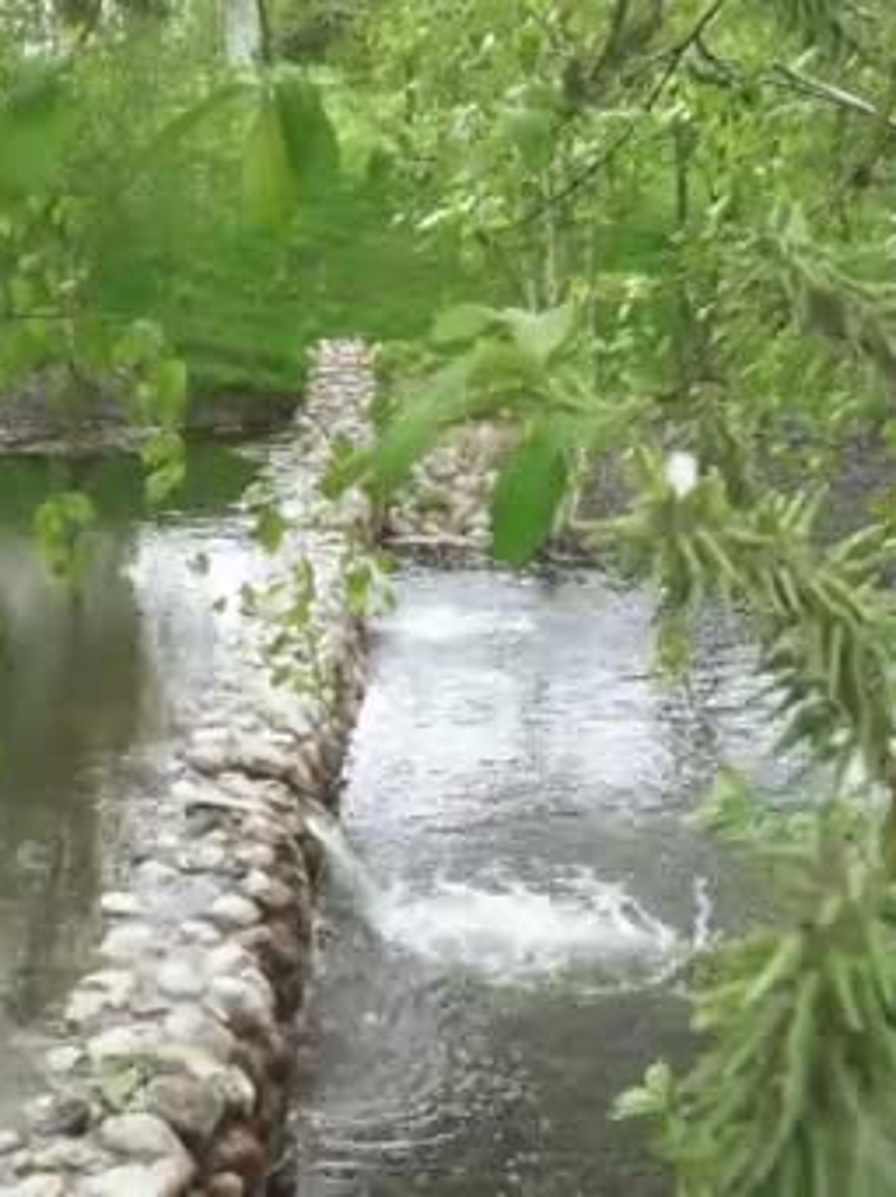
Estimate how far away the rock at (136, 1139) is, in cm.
641.8
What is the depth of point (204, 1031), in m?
7.13
